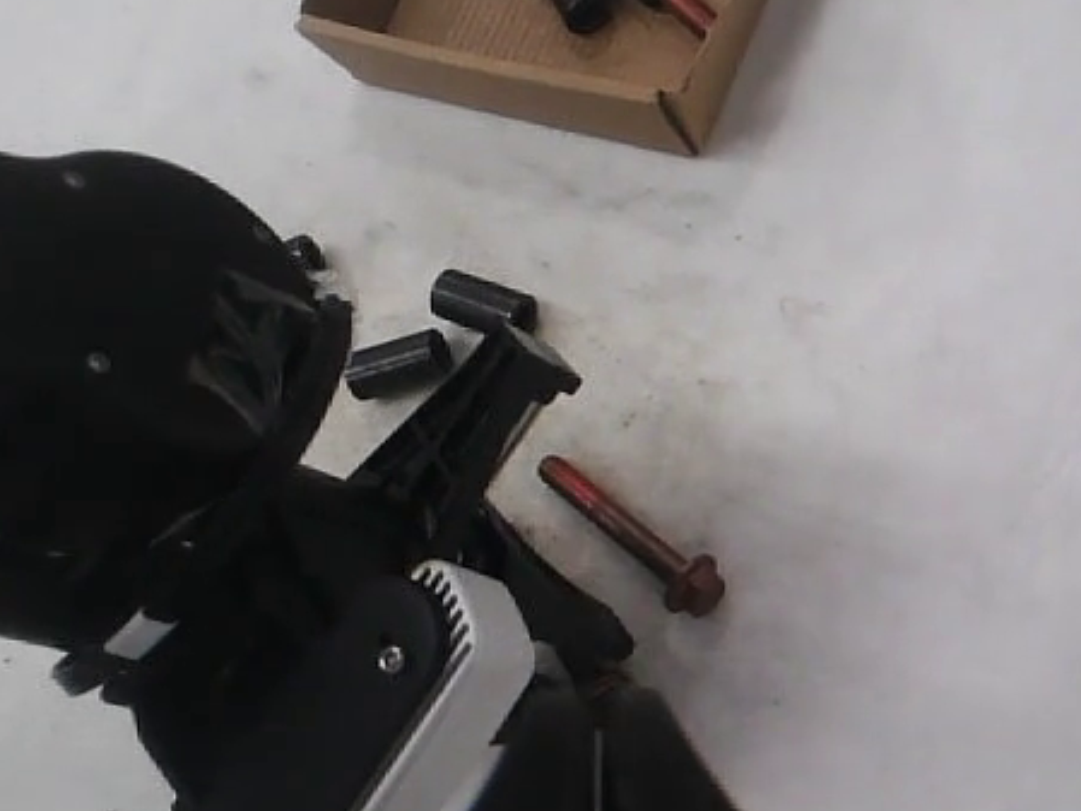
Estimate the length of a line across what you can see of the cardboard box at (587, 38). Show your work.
Real size: about 15.6 cm
Edges: (311, 38), (749, 38)
Size in pixels = 749 - 311 = 438 px
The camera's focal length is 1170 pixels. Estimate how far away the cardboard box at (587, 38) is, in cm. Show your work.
Depth = focal length * real size / size in pixels = 1170 * 15.6 / 438 = 41.7 cm
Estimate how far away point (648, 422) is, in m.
0.38
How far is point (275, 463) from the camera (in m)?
0.21
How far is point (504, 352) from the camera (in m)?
0.28
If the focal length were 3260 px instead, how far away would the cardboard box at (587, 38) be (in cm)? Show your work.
Depth = focal length * real size / size in pixels = 3260 * 15.6 / 438 = 116.1 cm
